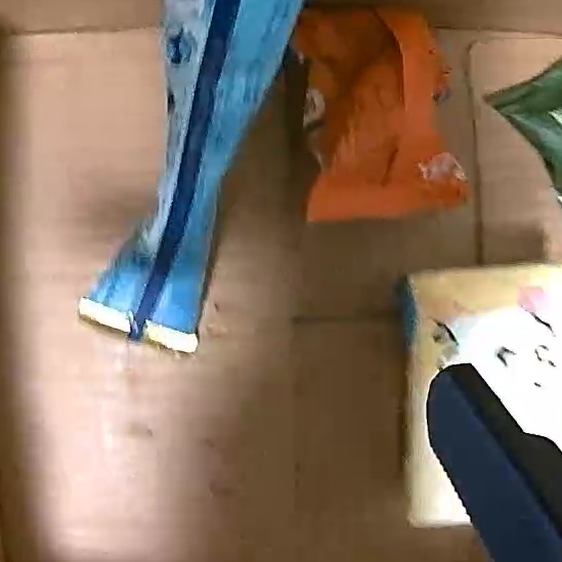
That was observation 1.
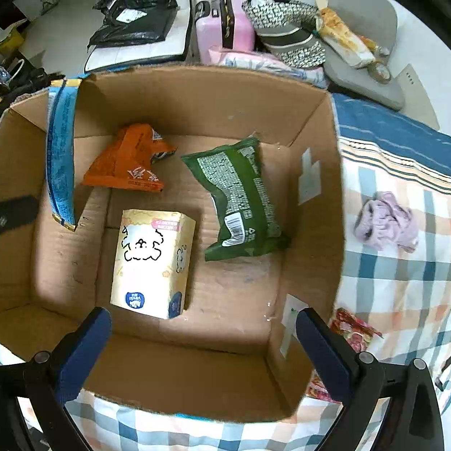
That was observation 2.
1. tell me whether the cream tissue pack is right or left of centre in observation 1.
right
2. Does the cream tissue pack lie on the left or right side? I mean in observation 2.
left
